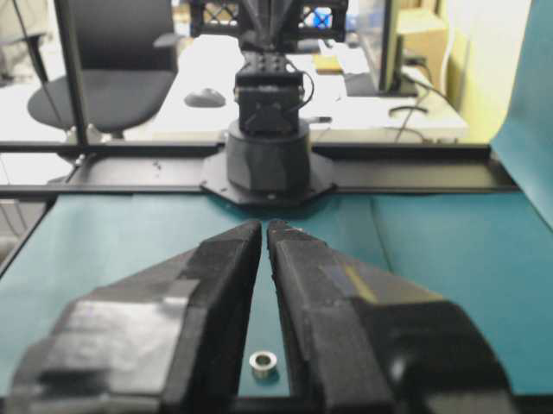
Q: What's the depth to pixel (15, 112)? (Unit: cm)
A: approx. 246.0 centimetres
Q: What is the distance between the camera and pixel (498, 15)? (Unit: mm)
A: approx. 1720 millimetres
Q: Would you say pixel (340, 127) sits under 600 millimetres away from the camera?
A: no
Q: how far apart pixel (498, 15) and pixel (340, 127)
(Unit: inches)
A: approx. 39.0 inches
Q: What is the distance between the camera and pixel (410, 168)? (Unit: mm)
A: approx. 773 millimetres
